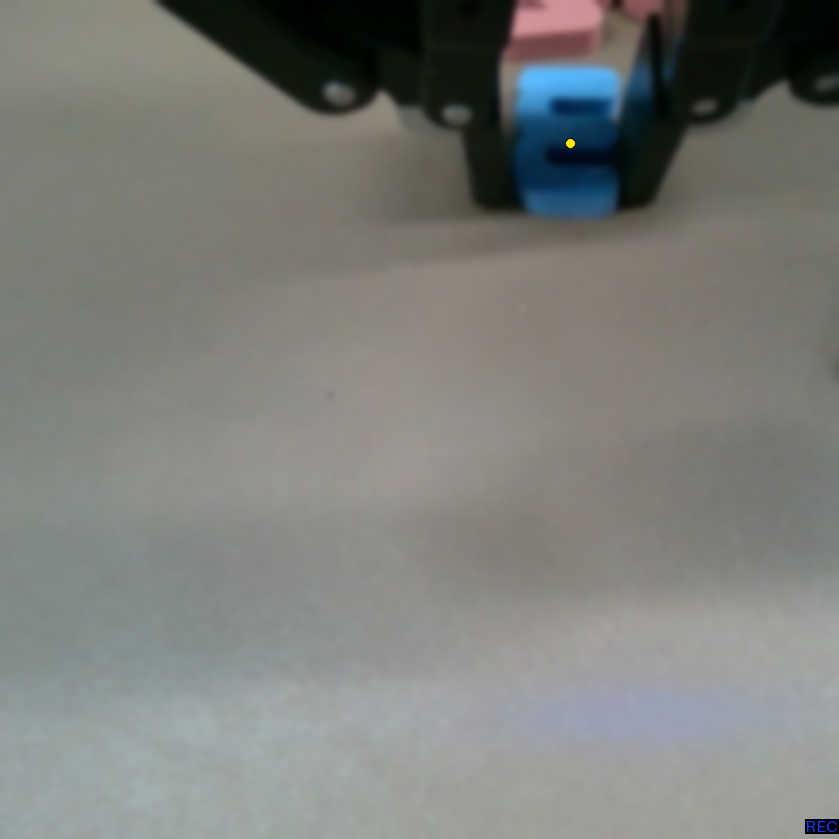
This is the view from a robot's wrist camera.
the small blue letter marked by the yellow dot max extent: 35 mm.
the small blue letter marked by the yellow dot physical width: 23 mm.
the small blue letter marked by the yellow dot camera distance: 147 mm.
